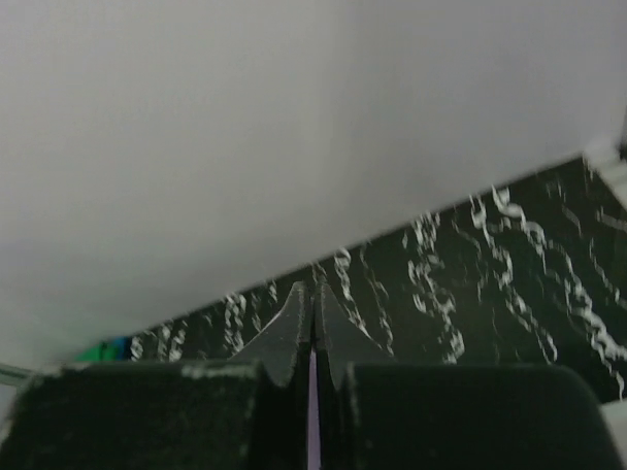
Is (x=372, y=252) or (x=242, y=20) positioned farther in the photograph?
(x=372, y=252)

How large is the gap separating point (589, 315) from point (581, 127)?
0.247 m

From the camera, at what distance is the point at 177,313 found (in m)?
0.764

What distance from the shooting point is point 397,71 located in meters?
0.425

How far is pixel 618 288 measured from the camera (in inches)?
17.77

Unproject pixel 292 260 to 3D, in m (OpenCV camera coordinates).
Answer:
(-0.035, 0.042, 0.675)

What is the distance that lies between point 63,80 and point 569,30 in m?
0.506

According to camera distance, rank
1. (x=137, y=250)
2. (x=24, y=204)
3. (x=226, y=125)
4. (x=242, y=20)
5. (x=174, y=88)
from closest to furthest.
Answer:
(x=242, y=20), (x=174, y=88), (x=226, y=125), (x=24, y=204), (x=137, y=250)

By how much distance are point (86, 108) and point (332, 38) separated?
0.839ft

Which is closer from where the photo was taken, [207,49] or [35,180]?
[207,49]

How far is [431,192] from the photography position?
586mm

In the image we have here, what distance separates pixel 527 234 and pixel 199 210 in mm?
441

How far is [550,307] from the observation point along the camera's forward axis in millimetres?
475

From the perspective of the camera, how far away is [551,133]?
523 millimetres

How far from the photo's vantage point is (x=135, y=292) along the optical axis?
68.5 centimetres

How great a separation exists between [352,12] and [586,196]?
0.387 m

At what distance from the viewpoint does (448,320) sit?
0.526m

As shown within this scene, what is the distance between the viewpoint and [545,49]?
0.427 m

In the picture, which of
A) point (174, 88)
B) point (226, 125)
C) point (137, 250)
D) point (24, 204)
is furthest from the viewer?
point (137, 250)

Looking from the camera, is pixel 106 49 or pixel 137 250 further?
pixel 137 250

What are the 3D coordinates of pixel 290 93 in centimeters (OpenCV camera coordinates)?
(-2.4, -14.9, 42.7)

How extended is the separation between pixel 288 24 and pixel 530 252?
403 millimetres

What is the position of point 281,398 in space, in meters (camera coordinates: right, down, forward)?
(-0.004, 0.018, 0.043)
